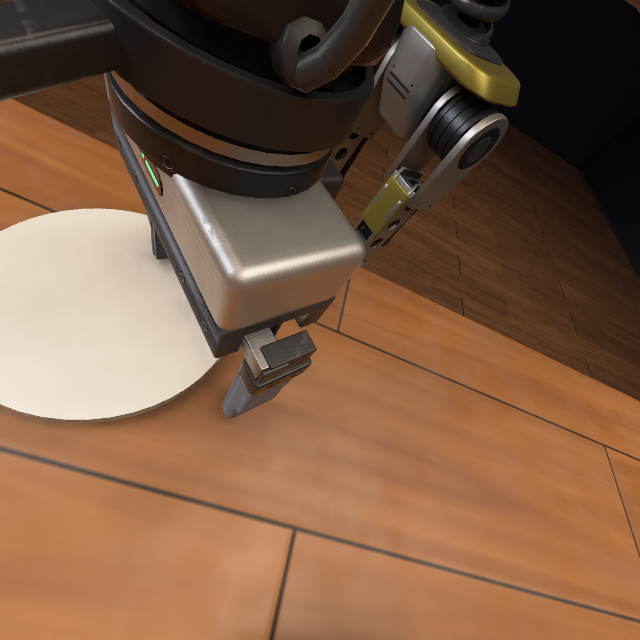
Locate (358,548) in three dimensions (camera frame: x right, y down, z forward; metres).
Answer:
(0.023, 0.137, 0.183)

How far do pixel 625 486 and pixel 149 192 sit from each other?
0.462m

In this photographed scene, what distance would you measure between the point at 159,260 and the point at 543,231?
11.313 feet

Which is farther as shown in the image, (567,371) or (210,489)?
(567,371)

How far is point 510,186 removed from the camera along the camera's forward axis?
3028mm

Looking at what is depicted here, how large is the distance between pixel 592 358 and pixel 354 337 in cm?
253.8

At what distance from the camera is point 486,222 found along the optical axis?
7.940 ft

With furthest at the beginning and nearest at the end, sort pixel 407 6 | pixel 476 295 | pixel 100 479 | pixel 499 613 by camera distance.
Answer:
pixel 476 295
pixel 407 6
pixel 499 613
pixel 100 479

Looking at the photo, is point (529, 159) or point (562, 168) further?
point (562, 168)

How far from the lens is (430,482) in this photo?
0.222m

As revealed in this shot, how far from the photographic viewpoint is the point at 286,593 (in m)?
0.160

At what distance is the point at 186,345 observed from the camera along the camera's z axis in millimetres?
194

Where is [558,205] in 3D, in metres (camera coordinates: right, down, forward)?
(2.598, -1.247, 3.321)

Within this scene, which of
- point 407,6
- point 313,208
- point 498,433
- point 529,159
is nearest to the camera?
point 313,208

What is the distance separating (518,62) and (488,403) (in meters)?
5.226

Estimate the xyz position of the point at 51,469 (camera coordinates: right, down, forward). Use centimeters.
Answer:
(-13.1, 7.3, 14.8)

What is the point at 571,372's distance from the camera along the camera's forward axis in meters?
0.361

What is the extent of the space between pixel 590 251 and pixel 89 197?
4.025 metres

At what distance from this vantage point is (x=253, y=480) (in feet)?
0.588

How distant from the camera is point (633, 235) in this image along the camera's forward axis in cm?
335.0

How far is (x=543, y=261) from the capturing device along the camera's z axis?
2479 millimetres

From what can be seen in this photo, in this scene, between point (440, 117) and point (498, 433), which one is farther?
point (440, 117)

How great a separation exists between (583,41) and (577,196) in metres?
1.680
